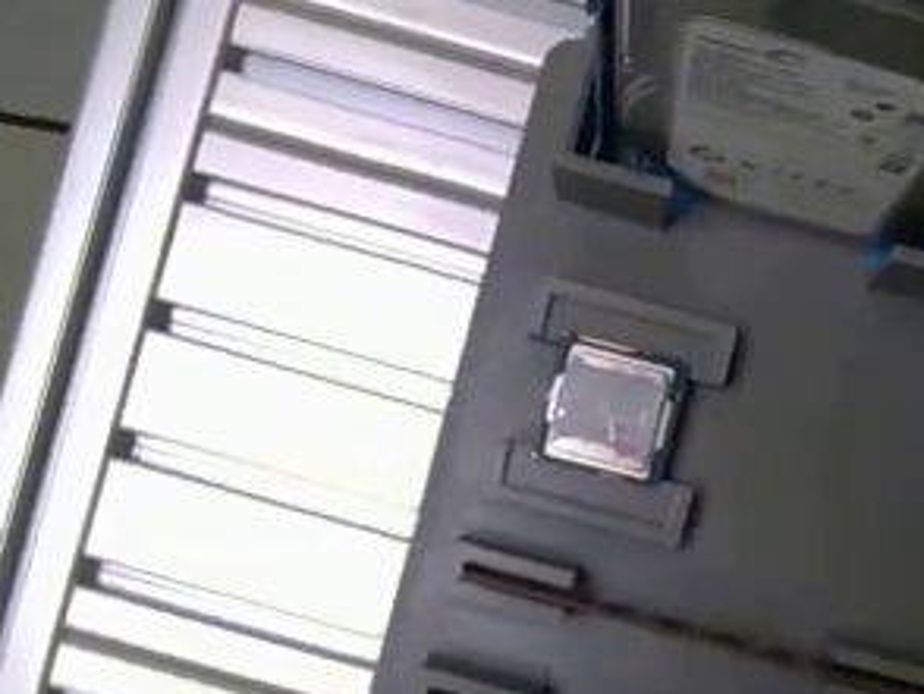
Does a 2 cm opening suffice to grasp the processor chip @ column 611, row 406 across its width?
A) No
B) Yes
A

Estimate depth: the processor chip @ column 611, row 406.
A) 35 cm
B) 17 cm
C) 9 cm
A

